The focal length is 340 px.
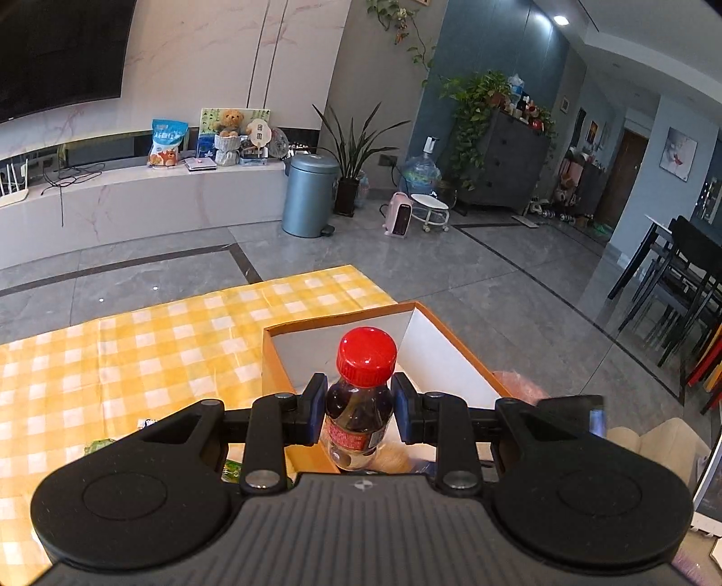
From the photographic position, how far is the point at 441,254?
1.938 m

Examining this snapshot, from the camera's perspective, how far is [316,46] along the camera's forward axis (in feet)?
5.082

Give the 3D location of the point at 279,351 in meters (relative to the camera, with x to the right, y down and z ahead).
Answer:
(-0.093, 0.056, 0.349)

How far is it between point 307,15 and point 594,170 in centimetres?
474.2

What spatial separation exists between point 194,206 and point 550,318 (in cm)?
194.0

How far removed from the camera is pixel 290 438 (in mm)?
95

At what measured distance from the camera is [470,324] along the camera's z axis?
1423 millimetres

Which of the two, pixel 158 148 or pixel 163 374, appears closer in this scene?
pixel 163 374

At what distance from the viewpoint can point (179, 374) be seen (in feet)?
1.244

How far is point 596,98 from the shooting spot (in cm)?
346.3

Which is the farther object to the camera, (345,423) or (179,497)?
(345,423)

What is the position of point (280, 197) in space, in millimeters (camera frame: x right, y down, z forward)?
(-462, -545, 1722)

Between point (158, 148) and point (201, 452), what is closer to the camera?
point (201, 452)

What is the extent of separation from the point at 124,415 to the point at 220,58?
1779mm

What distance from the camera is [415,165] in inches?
92.58

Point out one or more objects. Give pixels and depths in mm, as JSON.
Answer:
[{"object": "orange box", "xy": [270, 360], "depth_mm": 299}]

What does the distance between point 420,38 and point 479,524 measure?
2.631 meters

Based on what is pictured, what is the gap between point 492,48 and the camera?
218.6 cm
